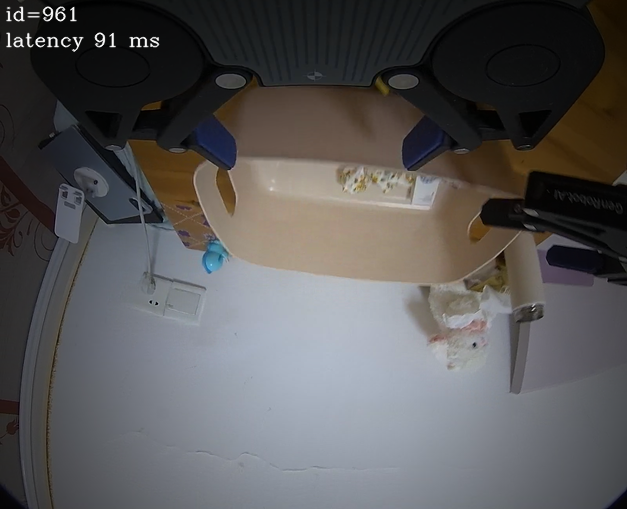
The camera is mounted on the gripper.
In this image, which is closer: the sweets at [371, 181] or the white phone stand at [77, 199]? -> Out of the sweets at [371, 181] and the white phone stand at [77, 199], closest to the camera is the sweets.
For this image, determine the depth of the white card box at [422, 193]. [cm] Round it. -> The white card box at [422, 193] is at a depth of 37 cm.
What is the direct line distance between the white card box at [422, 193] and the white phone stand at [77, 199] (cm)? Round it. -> The actual distance between the white card box at [422, 193] and the white phone stand at [77, 199] is close to 62 cm.
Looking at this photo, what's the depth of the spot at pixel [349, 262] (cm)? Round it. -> In camera coordinates, the spot at pixel [349, 262] has a depth of 38 cm.
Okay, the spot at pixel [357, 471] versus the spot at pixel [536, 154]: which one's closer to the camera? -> From the camera's viewpoint, the closer of the spot at pixel [357, 471] and the spot at pixel [536, 154] is the spot at pixel [536, 154].
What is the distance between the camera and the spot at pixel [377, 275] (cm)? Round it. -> The spot at pixel [377, 275] lies at roughly 38 cm from the camera.
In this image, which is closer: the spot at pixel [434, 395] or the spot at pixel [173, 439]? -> Checking the spot at pixel [434, 395] against the spot at pixel [173, 439], the one with less depth is the spot at pixel [173, 439].
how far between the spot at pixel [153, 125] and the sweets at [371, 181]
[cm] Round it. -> distance from the spot at pixel [153, 125] to the sweets at [371, 181] is roughly 30 cm
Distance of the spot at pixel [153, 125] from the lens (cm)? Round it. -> Seen from the camera, the spot at pixel [153, 125] lies at a depth of 8 cm.
